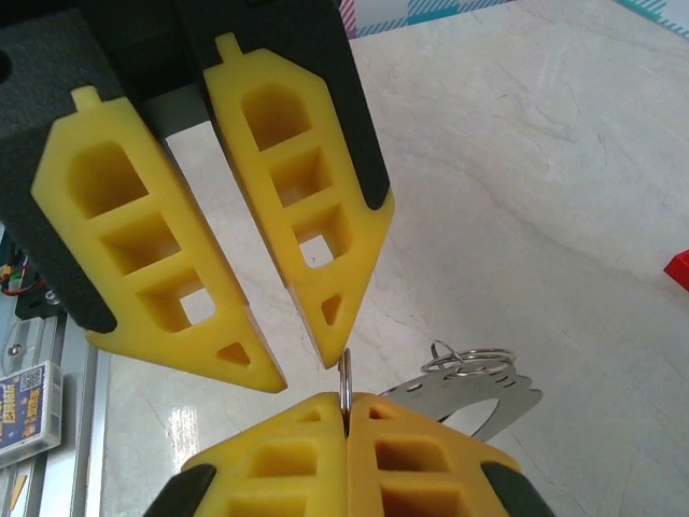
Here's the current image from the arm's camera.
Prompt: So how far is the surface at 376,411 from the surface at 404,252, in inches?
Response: 11.3

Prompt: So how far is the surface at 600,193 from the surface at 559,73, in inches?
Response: 8.2

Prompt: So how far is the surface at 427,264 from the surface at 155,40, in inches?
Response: 11.7

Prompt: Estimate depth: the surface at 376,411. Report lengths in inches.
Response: 3.2

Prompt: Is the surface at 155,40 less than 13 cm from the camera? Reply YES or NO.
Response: YES

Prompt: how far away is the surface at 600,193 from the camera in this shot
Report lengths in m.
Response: 0.382

